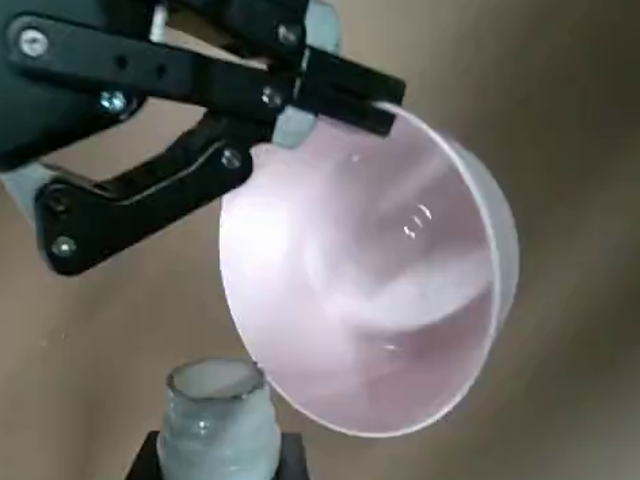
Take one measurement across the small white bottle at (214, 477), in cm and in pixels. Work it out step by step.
Physical size ≈ 2.7 cm
Opposite edges: (162, 477), (275, 477)
Size in pixels = 275 - 162 = 113 px
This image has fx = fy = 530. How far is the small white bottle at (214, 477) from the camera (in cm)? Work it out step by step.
Depth = focal length × physical size / size in pixels = 530 × 2.7 / 113 = 12.7 cm
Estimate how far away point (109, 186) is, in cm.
13.6
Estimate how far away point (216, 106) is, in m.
0.133
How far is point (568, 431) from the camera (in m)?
0.383
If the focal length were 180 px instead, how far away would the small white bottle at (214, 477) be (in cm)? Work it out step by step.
Depth = focal length × physical size / size in pixels = 180 × 2.7 / 113 = 4.3 cm
